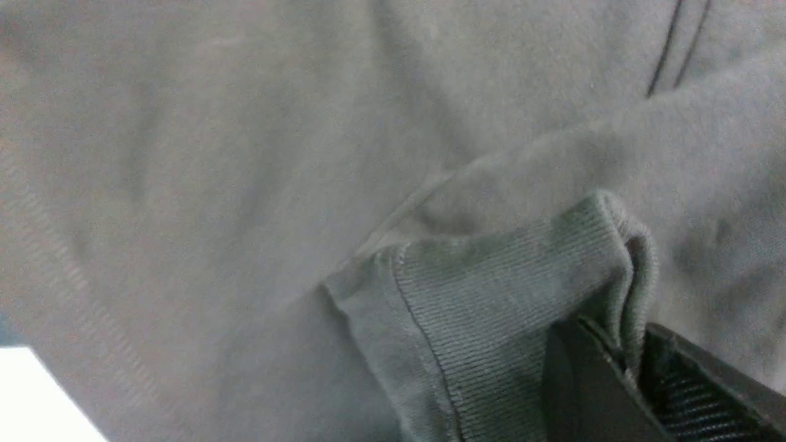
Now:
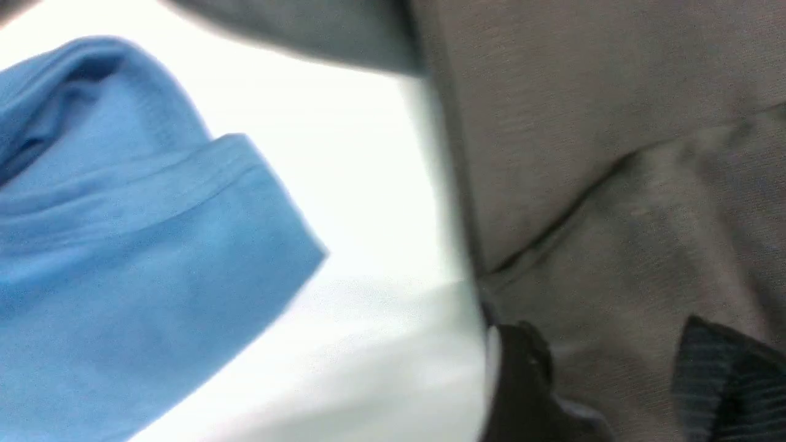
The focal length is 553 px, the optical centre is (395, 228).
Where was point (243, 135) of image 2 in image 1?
out of view
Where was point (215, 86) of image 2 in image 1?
out of view
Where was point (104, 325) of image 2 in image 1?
out of view
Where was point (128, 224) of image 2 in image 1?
out of view
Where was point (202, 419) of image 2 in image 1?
out of view
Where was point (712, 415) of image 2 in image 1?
on the gripper
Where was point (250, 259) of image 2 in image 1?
out of view
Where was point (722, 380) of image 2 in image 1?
on the gripper
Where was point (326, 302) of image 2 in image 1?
out of view
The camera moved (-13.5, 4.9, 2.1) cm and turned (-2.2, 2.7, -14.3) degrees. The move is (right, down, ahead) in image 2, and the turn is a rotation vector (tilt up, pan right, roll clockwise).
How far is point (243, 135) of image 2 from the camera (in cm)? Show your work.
In image 1: out of view, so can't triangulate
Estimated depth ≈ 15.5 cm
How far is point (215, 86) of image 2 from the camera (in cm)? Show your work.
In image 1: out of view, so can't triangulate
Estimated depth ≈ 16.6 cm
